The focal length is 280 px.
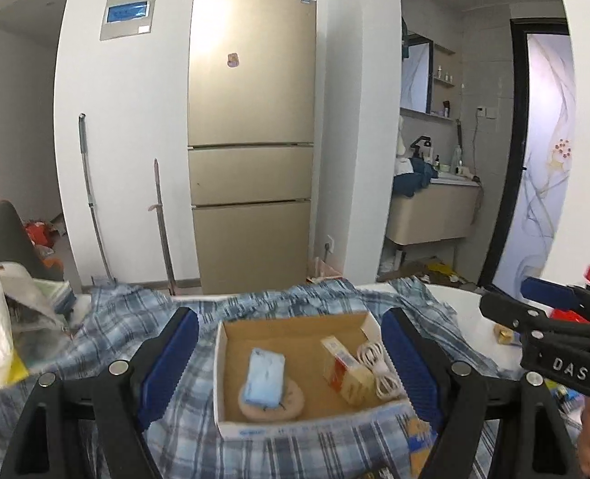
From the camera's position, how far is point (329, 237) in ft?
5.62

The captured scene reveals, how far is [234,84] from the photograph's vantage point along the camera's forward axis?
95.2 centimetres

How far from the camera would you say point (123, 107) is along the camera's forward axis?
123.2 centimetres

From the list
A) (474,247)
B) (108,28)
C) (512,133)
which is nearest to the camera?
(108,28)

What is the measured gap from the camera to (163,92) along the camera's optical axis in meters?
1.27

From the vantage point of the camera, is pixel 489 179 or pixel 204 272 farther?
pixel 489 179

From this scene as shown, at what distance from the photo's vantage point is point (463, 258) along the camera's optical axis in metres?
2.04

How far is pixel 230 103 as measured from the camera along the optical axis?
98.1 centimetres

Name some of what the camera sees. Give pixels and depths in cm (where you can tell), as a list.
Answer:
- coiled white cable [375, 363]
- table [464, 306]: 51.3 cm
- small carton [343, 368]: 31.6 cm
- cardboard box [291, 333]: 42.6 cm
- blue plaid shirt [180, 414]: 27.3 cm
- blue tissue pack [266, 372]: 30.8 cm

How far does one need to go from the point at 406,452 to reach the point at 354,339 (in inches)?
8.42

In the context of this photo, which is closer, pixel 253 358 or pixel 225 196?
pixel 253 358

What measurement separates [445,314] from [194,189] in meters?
0.99

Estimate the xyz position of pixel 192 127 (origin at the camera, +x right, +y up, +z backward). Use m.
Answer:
(-0.397, 0.435, -0.977)

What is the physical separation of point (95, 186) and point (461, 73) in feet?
9.11

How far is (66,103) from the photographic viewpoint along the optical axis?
1.08 metres

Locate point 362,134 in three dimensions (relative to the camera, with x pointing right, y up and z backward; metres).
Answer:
(0.328, 0.511, -1.267)

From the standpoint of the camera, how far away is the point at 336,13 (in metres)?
1.23

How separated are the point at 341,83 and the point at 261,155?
683 mm
